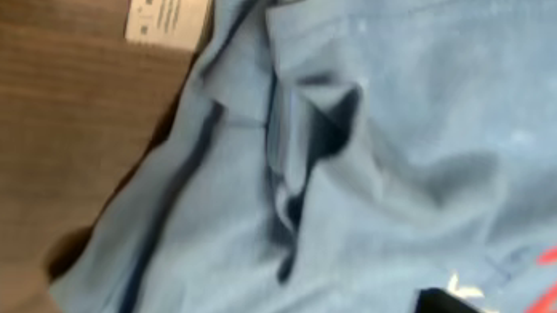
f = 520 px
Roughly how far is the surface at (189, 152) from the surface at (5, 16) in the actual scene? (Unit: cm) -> 7.0 cm
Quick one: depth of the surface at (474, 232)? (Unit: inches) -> 9.2 in
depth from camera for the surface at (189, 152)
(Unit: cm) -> 17.0 cm
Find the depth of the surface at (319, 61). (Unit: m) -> 0.174 m
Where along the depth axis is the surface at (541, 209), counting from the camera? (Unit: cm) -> 24.2 cm
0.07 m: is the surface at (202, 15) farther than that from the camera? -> yes
